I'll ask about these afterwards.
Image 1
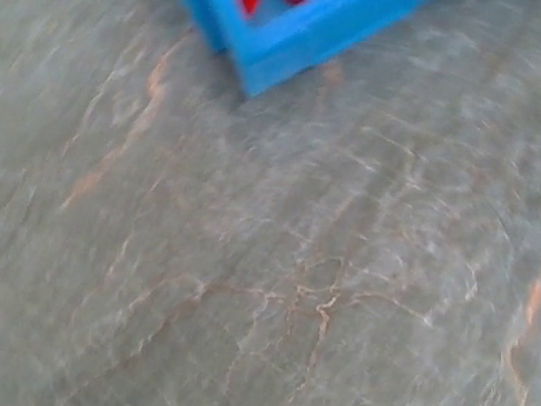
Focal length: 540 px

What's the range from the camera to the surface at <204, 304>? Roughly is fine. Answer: 11 inches
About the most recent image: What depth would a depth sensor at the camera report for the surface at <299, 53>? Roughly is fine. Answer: 12 inches
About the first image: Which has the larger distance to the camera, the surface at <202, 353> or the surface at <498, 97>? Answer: The surface at <498, 97>
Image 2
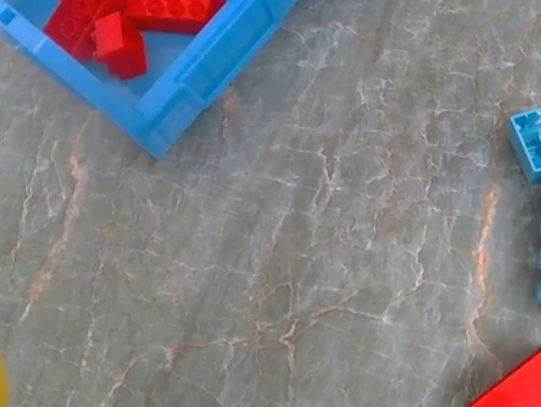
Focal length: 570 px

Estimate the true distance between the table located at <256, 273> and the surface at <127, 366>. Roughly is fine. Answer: 4 inches
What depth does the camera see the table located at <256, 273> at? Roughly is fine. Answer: 13 inches
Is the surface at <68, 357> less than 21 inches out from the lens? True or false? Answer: True
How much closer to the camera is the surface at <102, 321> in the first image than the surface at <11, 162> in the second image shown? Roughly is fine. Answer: 4 inches
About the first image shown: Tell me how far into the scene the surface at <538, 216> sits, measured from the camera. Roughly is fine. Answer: 11 inches
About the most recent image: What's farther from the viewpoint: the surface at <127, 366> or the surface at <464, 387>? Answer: The surface at <127, 366>
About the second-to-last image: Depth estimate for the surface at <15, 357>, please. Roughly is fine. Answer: 11 inches
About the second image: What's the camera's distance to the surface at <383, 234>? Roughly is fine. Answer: 12 inches
